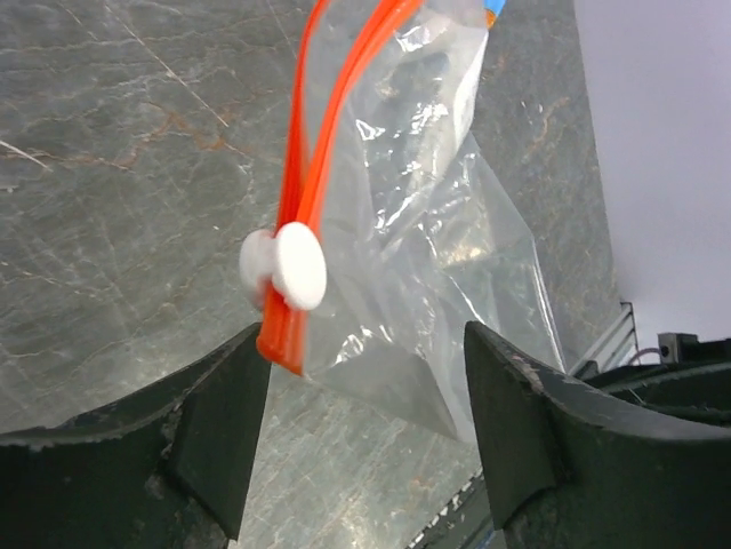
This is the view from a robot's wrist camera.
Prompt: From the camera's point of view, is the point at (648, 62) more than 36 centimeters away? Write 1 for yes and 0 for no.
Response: 1

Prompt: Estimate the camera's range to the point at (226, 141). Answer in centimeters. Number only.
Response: 24.1

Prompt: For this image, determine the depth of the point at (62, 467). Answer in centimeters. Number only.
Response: 4.9

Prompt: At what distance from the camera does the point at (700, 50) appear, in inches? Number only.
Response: 23.1

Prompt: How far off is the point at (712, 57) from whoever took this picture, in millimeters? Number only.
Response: 582

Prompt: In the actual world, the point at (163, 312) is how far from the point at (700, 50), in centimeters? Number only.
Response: 72.7

